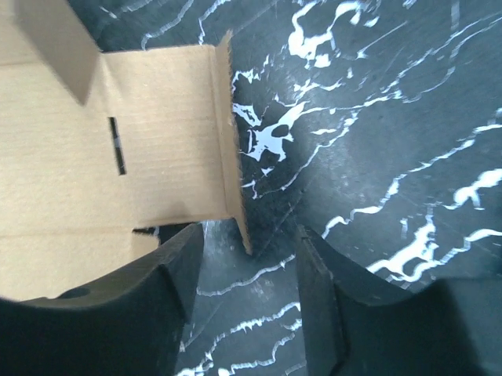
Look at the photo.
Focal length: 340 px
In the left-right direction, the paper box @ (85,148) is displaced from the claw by 8.5cm left.
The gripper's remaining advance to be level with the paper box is 4.9cm.
